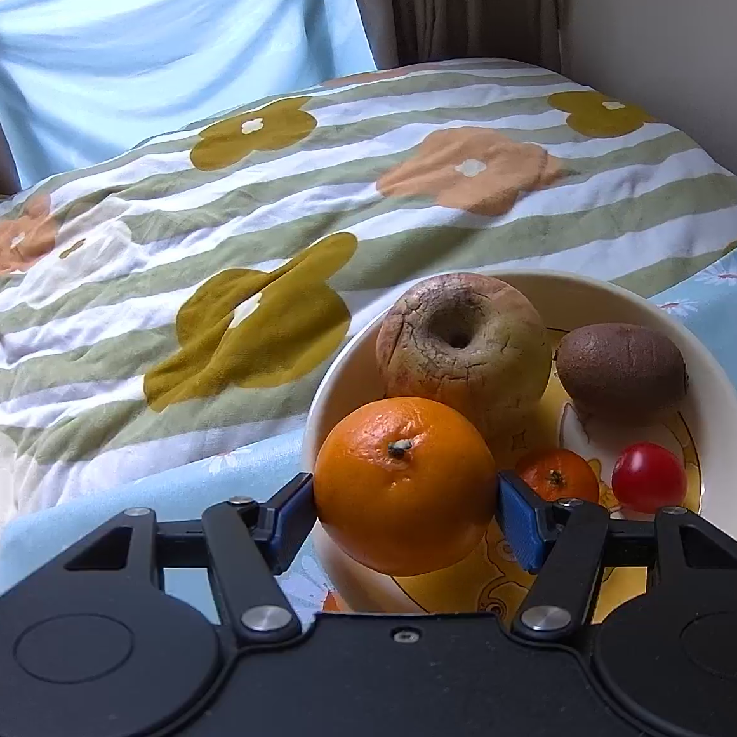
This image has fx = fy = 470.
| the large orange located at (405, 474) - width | 2.1 inches. |
